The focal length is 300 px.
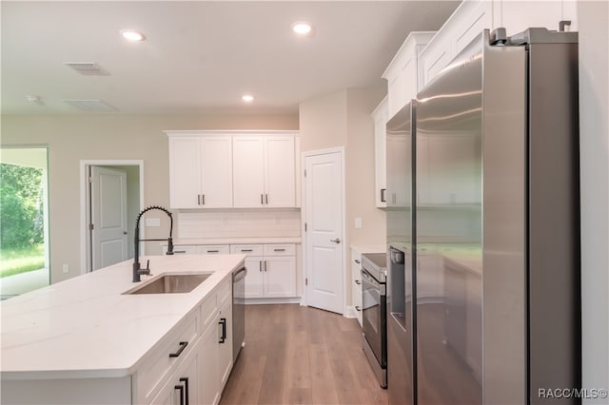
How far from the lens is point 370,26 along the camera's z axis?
246 centimetres

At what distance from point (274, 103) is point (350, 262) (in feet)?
8.25

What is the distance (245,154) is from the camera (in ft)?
14.8

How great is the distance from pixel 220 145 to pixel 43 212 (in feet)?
10.6

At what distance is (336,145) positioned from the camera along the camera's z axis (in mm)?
3893

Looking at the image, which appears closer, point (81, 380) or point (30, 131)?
point (81, 380)

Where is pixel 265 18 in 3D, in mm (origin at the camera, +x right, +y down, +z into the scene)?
(-303, -1450, 2340)

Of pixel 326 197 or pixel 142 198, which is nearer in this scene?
pixel 326 197

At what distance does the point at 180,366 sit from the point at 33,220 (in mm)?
5791

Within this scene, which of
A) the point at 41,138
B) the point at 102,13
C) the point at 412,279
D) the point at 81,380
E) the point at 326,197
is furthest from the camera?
the point at 41,138

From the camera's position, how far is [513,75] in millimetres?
798

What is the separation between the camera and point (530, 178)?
799 mm

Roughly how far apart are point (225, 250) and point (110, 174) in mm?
2681

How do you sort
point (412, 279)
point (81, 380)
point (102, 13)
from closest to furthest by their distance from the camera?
point (81, 380) → point (412, 279) → point (102, 13)

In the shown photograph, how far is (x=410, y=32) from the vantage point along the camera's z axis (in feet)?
7.62

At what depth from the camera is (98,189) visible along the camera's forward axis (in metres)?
4.91

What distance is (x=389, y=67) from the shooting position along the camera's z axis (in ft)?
8.75

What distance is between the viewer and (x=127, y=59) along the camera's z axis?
9.81 ft

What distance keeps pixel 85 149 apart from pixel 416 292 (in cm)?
551

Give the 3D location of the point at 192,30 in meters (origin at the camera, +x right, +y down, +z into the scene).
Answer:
(-0.94, -1.44, 2.50)

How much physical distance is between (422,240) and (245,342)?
8.29 ft

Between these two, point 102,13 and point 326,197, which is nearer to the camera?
point 102,13

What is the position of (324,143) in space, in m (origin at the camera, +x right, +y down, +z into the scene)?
(0.26, -0.81, 4.04)
